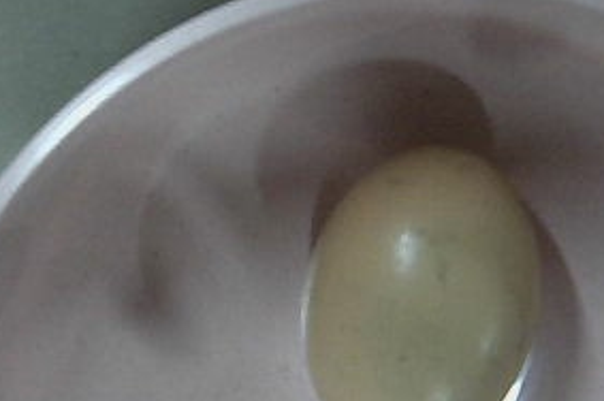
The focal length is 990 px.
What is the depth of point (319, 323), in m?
0.18
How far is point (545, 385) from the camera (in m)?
0.20
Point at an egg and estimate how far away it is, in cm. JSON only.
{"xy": [423, 293], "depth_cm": 17.2}
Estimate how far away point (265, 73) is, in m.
0.18
